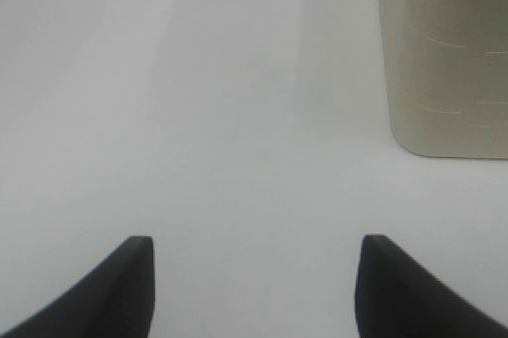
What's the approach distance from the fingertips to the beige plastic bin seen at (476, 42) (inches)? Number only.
8.6
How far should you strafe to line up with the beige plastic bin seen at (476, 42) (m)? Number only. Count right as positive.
0.148
